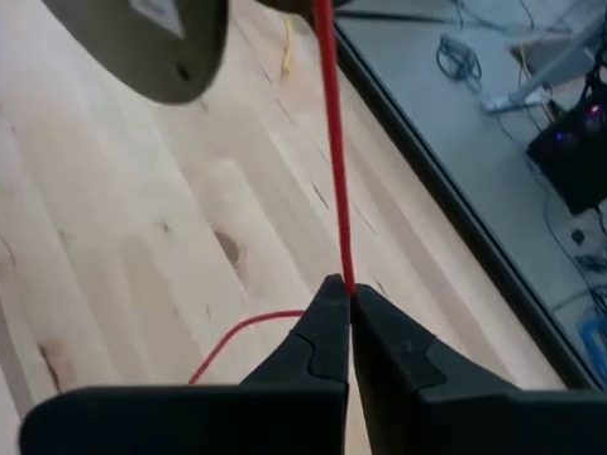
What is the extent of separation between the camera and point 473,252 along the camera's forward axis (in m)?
0.39

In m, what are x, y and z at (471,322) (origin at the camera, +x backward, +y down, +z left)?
(-0.342, 0.081, -0.142)

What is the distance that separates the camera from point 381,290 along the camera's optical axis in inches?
12.52

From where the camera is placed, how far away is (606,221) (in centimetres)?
215.8

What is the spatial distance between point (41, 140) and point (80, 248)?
0.260ft

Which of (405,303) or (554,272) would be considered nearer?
(405,303)

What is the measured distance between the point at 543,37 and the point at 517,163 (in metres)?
1.84

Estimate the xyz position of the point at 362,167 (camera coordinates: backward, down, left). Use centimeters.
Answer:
(-38.2, -5.6, -5.5)

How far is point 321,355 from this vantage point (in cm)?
6.7

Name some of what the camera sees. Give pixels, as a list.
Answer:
- red cord (344,235)

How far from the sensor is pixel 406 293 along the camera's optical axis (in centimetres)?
32.7

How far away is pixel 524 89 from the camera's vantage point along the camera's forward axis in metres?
2.43

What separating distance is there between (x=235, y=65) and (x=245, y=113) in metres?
0.06

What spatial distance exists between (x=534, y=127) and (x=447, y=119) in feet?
2.56

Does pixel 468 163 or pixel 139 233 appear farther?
pixel 468 163

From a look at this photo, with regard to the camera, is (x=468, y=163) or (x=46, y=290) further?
(x=468, y=163)

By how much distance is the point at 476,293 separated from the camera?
36.3cm

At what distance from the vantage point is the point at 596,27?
6.507 ft
